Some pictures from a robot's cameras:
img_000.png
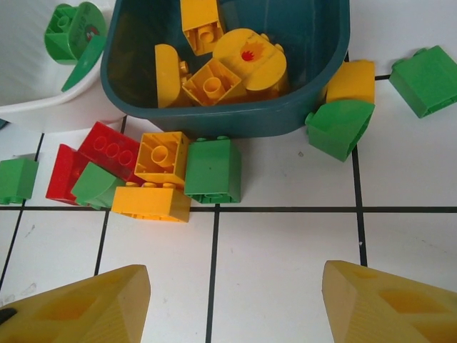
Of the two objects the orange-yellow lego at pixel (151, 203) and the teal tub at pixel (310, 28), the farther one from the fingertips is the teal tub.
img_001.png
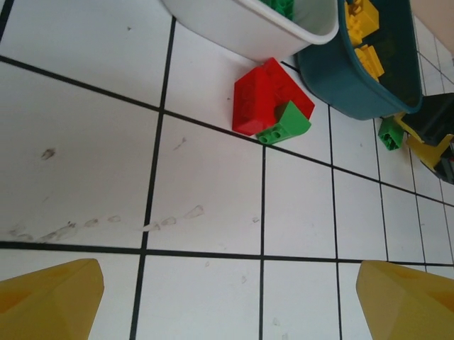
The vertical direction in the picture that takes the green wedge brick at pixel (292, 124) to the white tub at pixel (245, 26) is up.
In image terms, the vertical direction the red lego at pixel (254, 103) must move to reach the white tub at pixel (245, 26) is up.
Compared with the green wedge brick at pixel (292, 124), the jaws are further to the left in the image.
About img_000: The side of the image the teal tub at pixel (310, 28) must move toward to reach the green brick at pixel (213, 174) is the left.
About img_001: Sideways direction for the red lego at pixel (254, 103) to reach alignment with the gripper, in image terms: left.
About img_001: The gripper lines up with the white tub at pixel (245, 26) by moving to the right.
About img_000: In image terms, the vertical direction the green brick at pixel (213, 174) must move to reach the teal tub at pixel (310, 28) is up.
